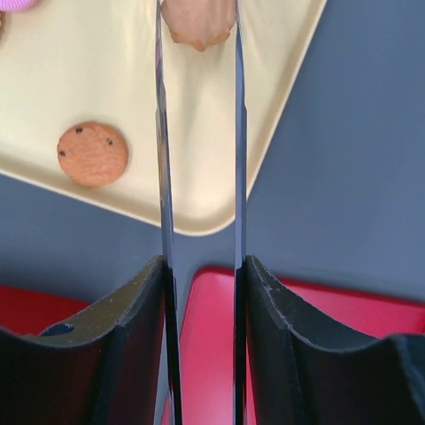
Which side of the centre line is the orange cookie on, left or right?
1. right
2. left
2.
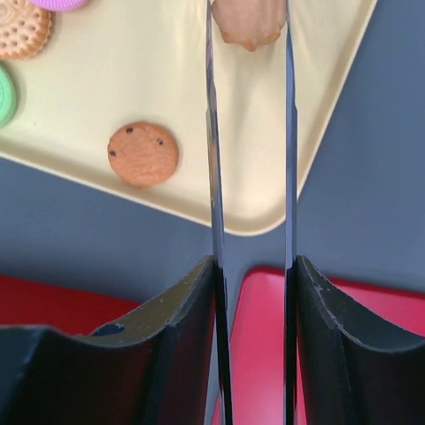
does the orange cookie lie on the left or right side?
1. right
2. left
2.
